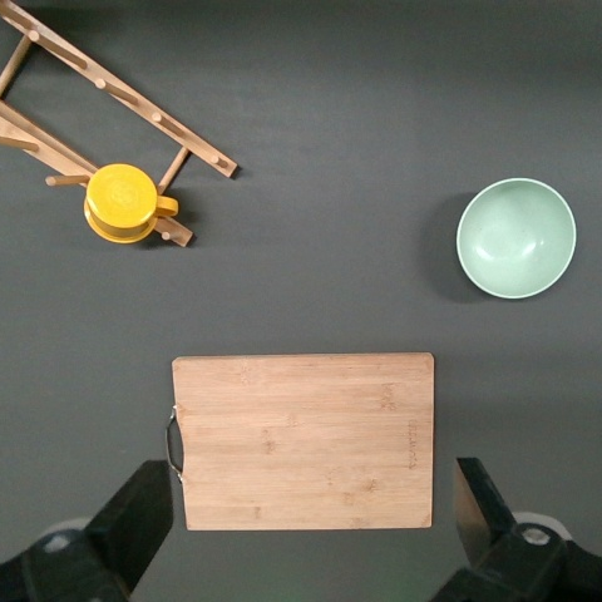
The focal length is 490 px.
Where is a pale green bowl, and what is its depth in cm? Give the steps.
Position in the image: (514, 238)
Endpoints: (516, 178), (516, 297)
Span in pixels = 297 - 178 = 119 px
Real span ≈ 13.6 cm
Distance = focal length × real span / span in pixels = 490 × 13.6 / 119 = 56.0 cm
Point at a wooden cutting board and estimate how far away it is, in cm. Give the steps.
Position in the image: (300, 442)
Endpoints: (183, 444), (431, 440)
Span in pixels = √((431 - 183)² + (444 - 440)²) = 248 px
Real span ≈ 32.3 cm
Distance = focal length × real span / span in pixels = 490 × 32.3 / 248 = 63.8 cm
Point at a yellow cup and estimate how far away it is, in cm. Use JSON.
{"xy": [124, 206], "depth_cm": 48.9}
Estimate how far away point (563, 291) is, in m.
0.609
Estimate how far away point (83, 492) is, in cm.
65.7
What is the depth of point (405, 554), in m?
0.668
